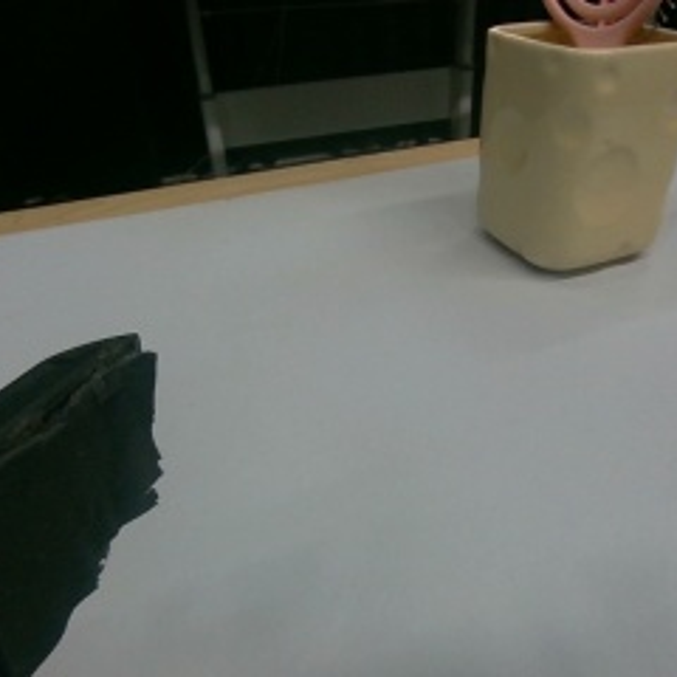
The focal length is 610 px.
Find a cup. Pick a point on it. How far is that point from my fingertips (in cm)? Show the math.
Where the fingertips would meet: pixel (447, 379), depth ≈ 11.4 cm
Cup: pixel (582, 105), depth ≈ 26.9 cm
Ahead = object depth - fingertip depth = 26.9 - 11.4 = 15.5 cm
Right of the fingertips ≈ 7.3 cm
Down from the fingertips ≈ -11.0 cm
Distance = √(ahead² + right² + down²) = √(15.5² + 7.3² + (-11.0)²) = 20.4 cm
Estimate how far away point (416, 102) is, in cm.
182.8
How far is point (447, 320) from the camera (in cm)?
29.1
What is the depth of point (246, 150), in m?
1.73
